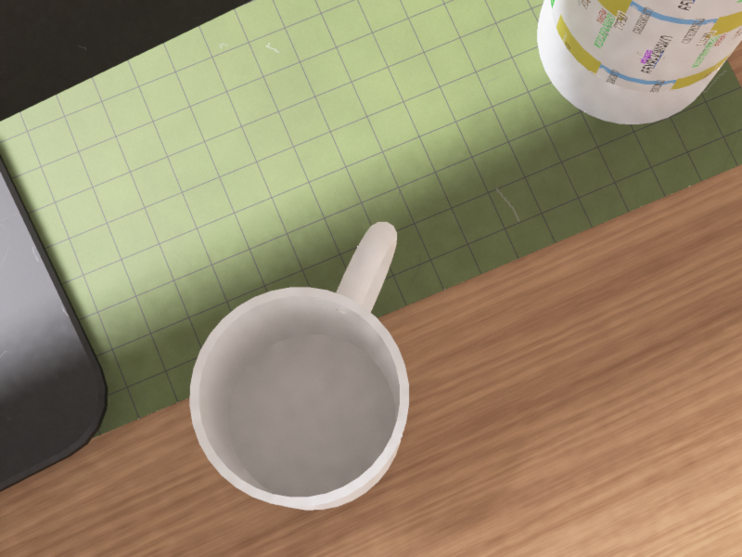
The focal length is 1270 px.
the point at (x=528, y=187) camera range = 51.8 centimeters
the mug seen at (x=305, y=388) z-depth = 49.9 centimeters
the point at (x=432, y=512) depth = 49.5 centimeters
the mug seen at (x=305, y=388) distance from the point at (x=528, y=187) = 12.2 centimeters
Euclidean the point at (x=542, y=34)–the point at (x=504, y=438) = 16.4 centimeters
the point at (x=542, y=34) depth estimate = 51.7 centimeters
